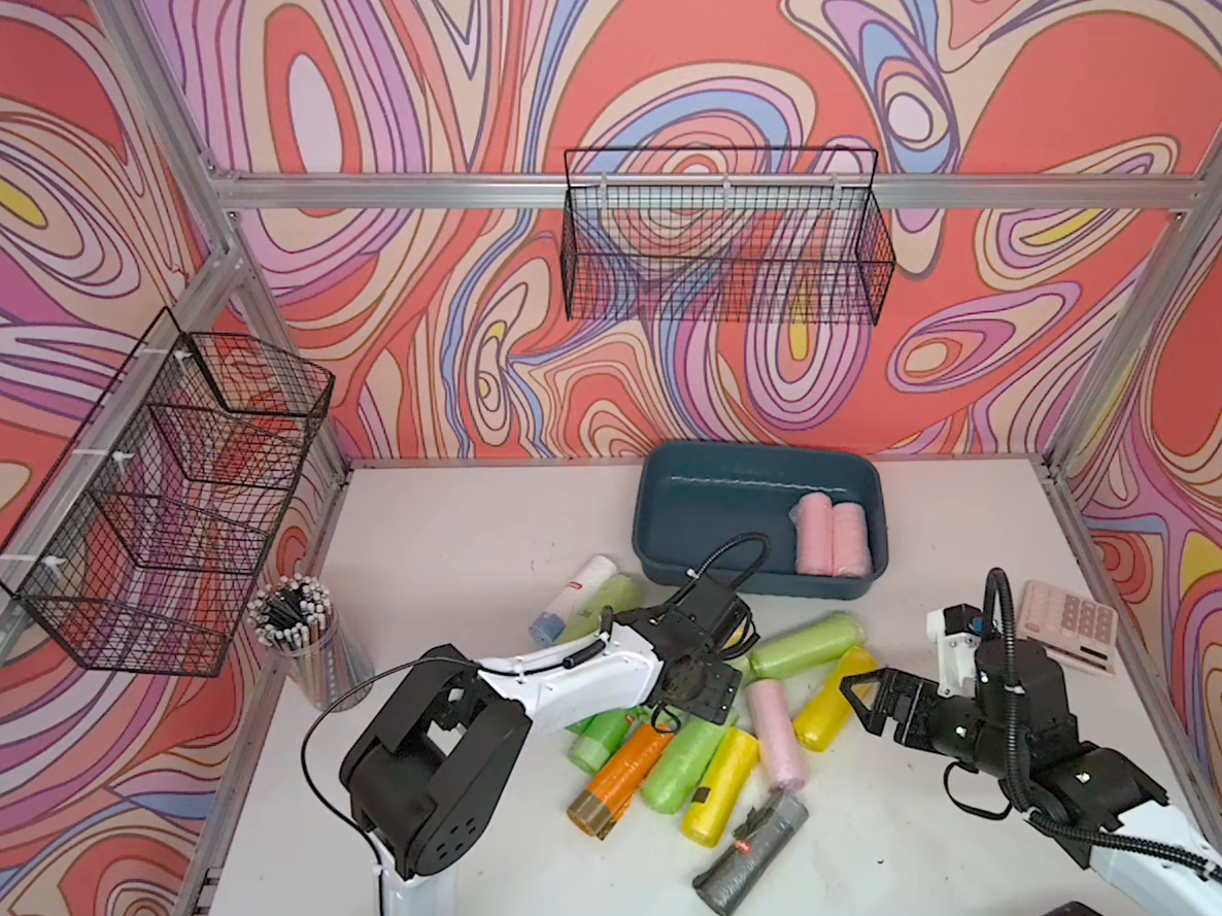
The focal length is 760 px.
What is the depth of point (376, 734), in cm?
51.1
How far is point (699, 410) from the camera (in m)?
1.193
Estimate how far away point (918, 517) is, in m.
1.177
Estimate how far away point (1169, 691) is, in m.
1.015
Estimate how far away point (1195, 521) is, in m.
0.947
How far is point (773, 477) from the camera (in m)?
1.181
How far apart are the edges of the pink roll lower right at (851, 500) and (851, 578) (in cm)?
12.7
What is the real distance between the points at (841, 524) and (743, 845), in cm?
48.1
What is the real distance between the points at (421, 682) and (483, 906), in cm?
48.5
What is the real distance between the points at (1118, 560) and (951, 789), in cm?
61.0
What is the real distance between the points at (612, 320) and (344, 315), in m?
0.371
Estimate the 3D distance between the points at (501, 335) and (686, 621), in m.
0.571
